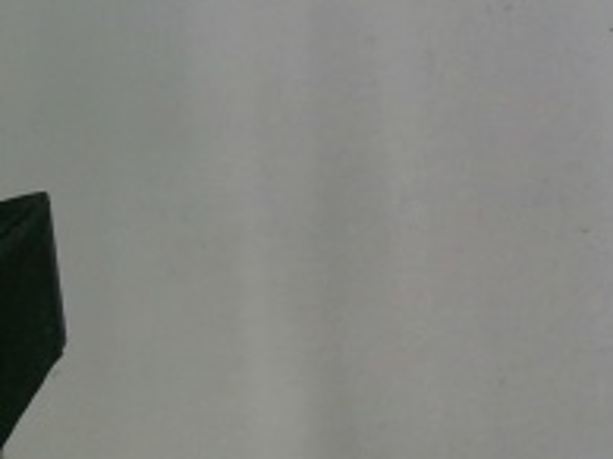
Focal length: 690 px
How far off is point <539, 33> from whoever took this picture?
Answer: Measured from the camera, point <539, 33> is 23.4 centimetres away.
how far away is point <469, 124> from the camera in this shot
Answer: Point <469, 124> has a depth from the camera of 23.3 centimetres.
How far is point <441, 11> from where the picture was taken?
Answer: From the viewpoint of this photo, point <441, 11> is 23.5 centimetres away.
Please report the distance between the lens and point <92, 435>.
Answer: From the viewpoint of this photo, point <92, 435> is 23.0 centimetres away.
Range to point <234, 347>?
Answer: Measured from the camera, point <234, 347> is 23.1 centimetres away.
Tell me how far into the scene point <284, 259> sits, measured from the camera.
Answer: In this image, the depth of point <284, 259> is roughly 23.2 centimetres.
